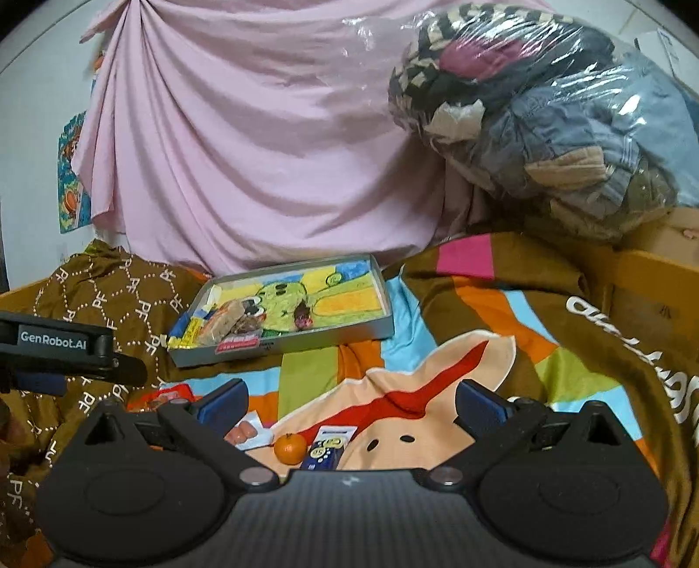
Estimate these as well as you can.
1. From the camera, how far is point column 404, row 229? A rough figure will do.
Somewhere near 65 cm.
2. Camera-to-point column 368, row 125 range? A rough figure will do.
63 cm.
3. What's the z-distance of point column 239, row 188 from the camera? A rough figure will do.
Roughly 65 cm.
